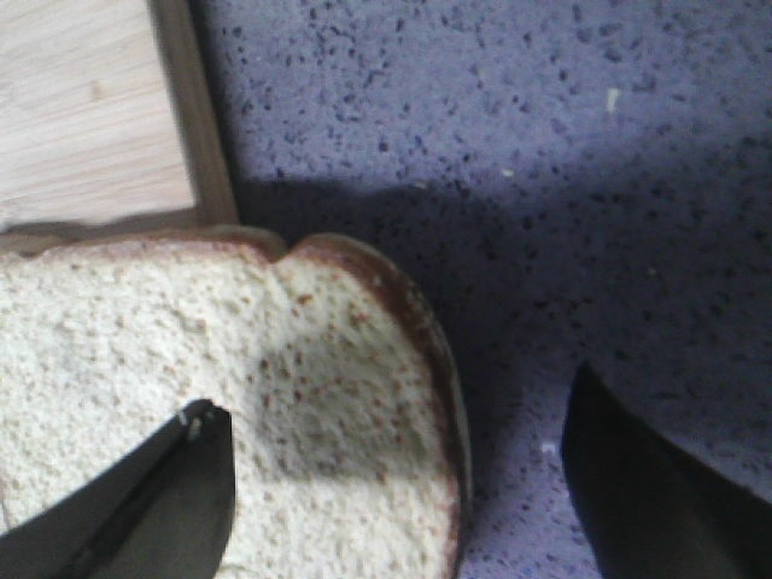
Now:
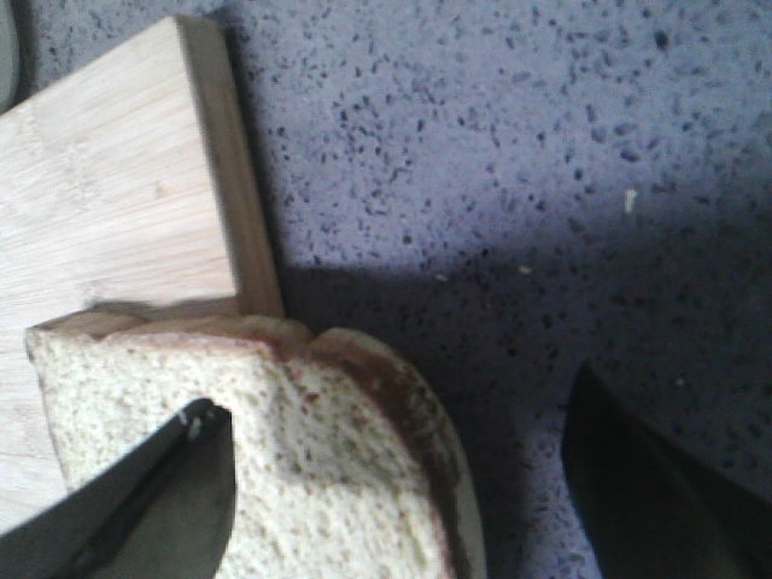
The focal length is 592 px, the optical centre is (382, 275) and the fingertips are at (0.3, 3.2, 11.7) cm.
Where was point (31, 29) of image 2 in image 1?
out of view
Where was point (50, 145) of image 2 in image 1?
out of view
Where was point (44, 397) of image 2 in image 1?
out of view
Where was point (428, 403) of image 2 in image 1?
[421, 301]
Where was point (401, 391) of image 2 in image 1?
[398, 287]
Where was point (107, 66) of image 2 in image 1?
out of view
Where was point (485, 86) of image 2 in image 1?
out of view
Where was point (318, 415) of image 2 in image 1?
[311, 316]
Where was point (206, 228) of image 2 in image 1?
[157, 132]
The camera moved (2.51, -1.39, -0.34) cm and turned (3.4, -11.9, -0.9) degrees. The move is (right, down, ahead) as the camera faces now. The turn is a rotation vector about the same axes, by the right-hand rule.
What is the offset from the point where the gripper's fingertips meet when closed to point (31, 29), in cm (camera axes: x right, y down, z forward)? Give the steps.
Match in image 1: out of view, so can't triangulate
Depth ~ 21.8 cm
Right of the camera = (x - centre x) * depth / focal length = (31 - 382) * 21.8 / 592 = -12.9 cm
Down from the camera = (y - centre y) * depth / focal length = (29 - 275) * 21.8 / 592 = -9.1 cm
From the fingertips = (right, down, depth) - fingertips = (-12.9, -9.1, 21.8) - (0.3, 3.2, 11.7) = (-13.2, -12.3, 10.1) cm
Between the fingers? no
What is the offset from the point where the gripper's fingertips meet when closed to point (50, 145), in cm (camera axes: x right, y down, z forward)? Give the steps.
Match in image 1: out of view, so can't triangulate
Depth ~ 19.8 cm
Right of the camera = (x - centre x) * depth / focal length = (50 - 382) * 19.8 / 592 = -11.1 cm
Down from the camera = (y - centre y) * depth / focal length = (145 - 275) * 19.8 / 592 = -4.3 cm
From the fingertips = (right, down, depth) - fingertips = (-11.1, -4.3, 19.8) - (0.3, 3.2, 11.7) = (-11.4, -7.5, 8.1) cm
Between the fingers? no
